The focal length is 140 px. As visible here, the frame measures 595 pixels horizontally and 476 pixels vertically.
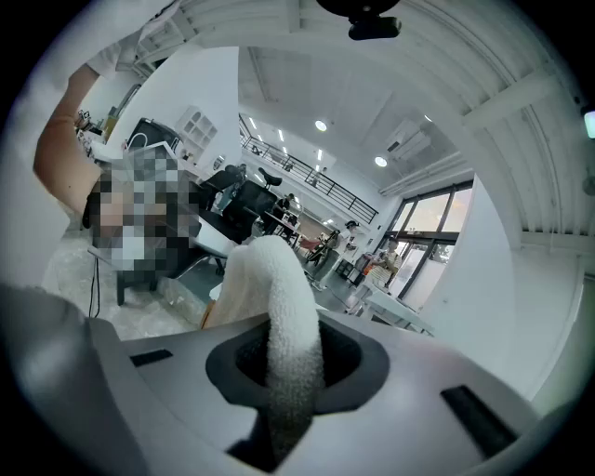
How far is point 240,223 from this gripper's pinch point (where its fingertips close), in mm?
1709

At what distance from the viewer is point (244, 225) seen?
1611 millimetres

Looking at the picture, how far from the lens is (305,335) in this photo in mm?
72

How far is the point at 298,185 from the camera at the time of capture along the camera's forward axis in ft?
20.279

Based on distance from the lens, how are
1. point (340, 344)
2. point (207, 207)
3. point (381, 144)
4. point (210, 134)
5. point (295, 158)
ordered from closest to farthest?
point (340, 344)
point (207, 207)
point (210, 134)
point (381, 144)
point (295, 158)

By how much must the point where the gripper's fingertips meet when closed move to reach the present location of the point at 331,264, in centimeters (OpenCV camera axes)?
(69.6, 55.4, 296.9)

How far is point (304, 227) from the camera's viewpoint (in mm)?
6229

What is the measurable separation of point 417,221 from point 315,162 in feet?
16.150

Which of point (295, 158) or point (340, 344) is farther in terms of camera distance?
point (295, 158)

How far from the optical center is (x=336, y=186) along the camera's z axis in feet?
20.330

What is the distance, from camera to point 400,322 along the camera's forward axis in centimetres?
173.9

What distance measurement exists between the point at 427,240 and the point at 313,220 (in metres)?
4.403

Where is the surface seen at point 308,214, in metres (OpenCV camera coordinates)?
(0.341, -1.064, 6.352)

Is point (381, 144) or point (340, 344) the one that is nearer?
point (340, 344)

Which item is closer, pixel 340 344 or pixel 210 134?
pixel 340 344

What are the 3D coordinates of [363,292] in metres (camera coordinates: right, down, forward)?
(1.020, 0.887, 2.070)

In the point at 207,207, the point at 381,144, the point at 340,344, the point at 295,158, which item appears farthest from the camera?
the point at 295,158

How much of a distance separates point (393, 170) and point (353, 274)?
4.642 m

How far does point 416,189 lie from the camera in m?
4.172

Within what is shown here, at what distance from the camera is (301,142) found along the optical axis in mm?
5512

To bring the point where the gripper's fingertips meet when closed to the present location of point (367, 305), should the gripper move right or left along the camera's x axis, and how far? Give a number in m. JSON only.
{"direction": "right", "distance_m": 0.965}

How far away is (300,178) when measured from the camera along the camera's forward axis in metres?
6.164

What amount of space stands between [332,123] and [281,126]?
226.7 cm

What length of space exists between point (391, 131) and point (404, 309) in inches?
201.46

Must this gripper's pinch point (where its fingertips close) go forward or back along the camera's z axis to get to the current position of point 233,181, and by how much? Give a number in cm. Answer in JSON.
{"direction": "forward", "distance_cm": 162.1}

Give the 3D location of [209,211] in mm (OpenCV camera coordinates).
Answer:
(-1160, -331, 1589)

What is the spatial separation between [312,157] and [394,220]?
4572 mm
